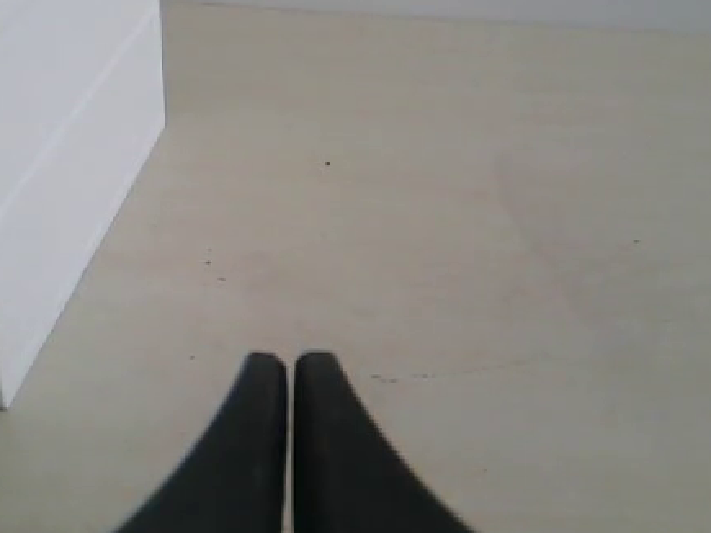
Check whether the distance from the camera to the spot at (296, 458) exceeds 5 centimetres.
yes
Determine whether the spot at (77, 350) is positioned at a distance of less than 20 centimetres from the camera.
no
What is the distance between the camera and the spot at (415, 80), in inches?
about 20.8 inches
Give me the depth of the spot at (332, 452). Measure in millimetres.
about 89 millimetres
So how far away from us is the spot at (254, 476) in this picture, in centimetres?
about 8.4 centimetres
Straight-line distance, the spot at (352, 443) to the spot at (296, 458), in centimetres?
about 1.0 centimetres
